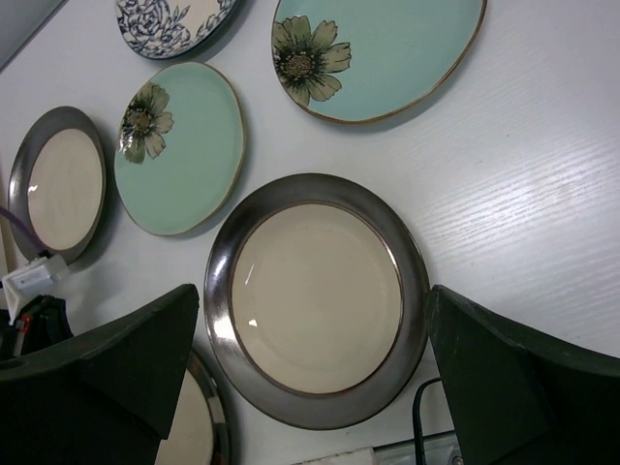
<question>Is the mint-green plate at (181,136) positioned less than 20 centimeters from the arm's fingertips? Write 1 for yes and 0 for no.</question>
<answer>0</answer>
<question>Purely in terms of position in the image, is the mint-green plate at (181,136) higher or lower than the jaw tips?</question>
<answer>higher</answer>
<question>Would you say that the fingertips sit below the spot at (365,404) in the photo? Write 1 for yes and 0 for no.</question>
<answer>0</answer>
